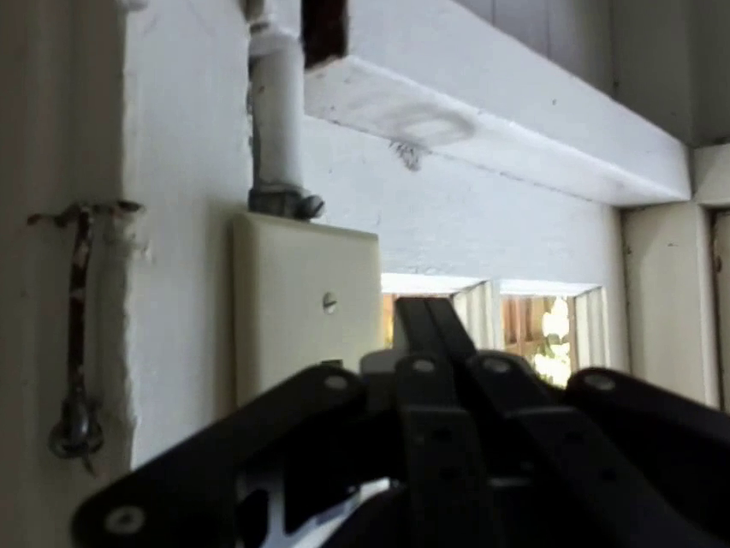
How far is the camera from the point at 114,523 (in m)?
0.082

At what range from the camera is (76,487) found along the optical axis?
0.159m

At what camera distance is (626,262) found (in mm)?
571

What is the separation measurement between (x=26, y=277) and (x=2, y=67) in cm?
6.7

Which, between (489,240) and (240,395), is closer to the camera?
(240,395)

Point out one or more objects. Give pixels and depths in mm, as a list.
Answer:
- wall [181, 147]: 169 mm

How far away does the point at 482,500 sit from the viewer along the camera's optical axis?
8.4 cm

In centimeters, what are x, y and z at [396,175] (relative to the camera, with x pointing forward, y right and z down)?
(32.1, 1.6, -5.0)

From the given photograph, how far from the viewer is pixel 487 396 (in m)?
0.120

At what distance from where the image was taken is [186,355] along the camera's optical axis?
0.542 ft

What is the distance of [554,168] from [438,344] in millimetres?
292

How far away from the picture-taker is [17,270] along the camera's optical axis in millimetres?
170

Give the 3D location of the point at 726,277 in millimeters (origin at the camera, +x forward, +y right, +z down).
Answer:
(579, 312, 3)

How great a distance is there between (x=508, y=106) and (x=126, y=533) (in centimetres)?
27.1

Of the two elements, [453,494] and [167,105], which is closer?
[453,494]

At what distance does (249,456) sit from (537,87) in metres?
0.283

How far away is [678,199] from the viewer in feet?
1.756

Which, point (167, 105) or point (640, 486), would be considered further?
point (167, 105)
